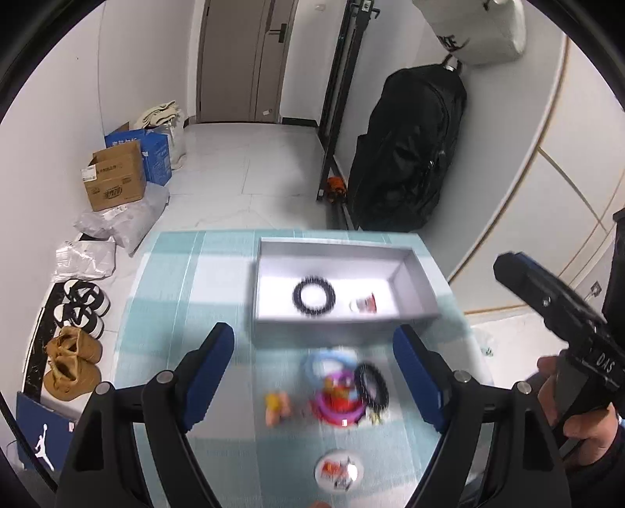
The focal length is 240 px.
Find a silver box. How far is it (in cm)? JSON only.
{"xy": [359, 269], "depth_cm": 29.5}
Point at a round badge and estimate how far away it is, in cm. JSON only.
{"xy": [339, 469], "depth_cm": 15.3}
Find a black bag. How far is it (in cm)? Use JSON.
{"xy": [404, 154], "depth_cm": 42.8}
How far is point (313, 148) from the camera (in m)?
1.748
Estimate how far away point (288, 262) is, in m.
0.275
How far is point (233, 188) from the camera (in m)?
1.192
